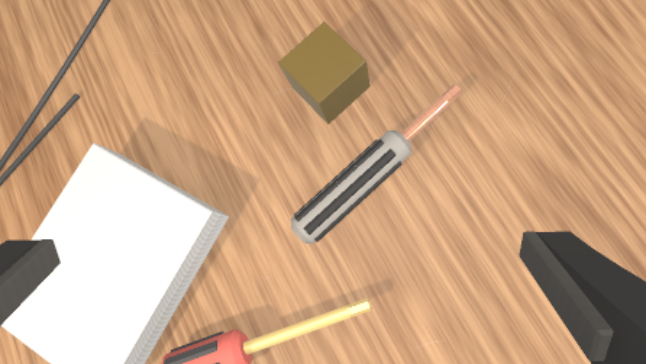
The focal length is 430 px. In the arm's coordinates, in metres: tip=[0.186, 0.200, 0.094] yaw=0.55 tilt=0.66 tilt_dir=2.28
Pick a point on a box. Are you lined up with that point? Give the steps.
Box: at (113, 270)
Going straight down, the gripper lands at: (354, 261)
Offset right in the picture ≈ -0.118 m
Offset up in the picture ≈ -0.004 m
Picture right, in the arm's axes = (cos(yaw), sin(yaw)) = (cos(0.55), sin(0.55)) = (0.853, 0.523)
Picture up, in the arm's axes = (-sin(yaw), cos(yaw)) = (-0.523, 0.853)
Move = offset right × picture right + offset up × picture up = -0.118 × (0.853, 0.523) + (-0.004) × (-0.523, 0.853) = (-0.099, -0.065) m
New position = tip + move = (0.186, 0.200) + (-0.099, -0.065) = (0.087, 0.135) m
Length of the move = √((-0.099)² + (-0.065)²) = 0.118 m
Lined up (within 0.02 m)? 0.118 ≥ 0.02, so no
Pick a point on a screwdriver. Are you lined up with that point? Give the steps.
Screwdriver: at (362, 176)
Going straight down, the gripper lands at: (354, 261)
Offset right in the picture ≈ 0.006 m
Offset up in the picture ≈ 0.041 m
Picture right, in the arm's axes = (cos(yaw), sin(yaw)) = (cos(0.55), sin(0.55)) = (0.853, 0.523)
Picture up, in the arm's axes = (-sin(yaw), cos(yaw)) = (-0.523, 0.853)
Move = offset right × picture right + offset up × picture up = 0.006 × (0.853, 0.523) + 0.041 × (-0.523, 0.853) = (-0.016, 0.038) m
New position = tip + move = (0.186, 0.200) + (-0.016, 0.038) = (0.170, 0.238) m
Length of the move = √((-0.016)² + 0.038²) = 0.041 m
Lined up (within 0.02 m)? 0.041 ≥ 0.02, so no
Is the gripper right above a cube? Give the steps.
Cube: at (326, 71)
Going straight down, the gripper lands at: (354, 261)
Offset right in the picture ≈ -0.009 m
Offset up in the picture ≈ 0.091 m
Picture right, in the arm's axes = (cos(yaw), sin(yaw)) = (cos(0.55), sin(0.55)) = (0.853, 0.523)
Picture up, in the arm's axes = (-sin(yaw), cos(yaw)) = (-0.523, 0.853)
Move = offset right × picture right + offset up × picture up = -0.009 × (0.853, 0.523) + 0.091 × (-0.523, 0.853) = (-0.055, 0.073) m
New position = tip + move = (0.186, 0.200) + (-0.055, 0.073) = (0.131, 0.273) m
Length of the move = √((-0.055)² + 0.073²) = 0.091 m
Lined up (within 0.02 m)? 0.091 ≥ 0.02, so no
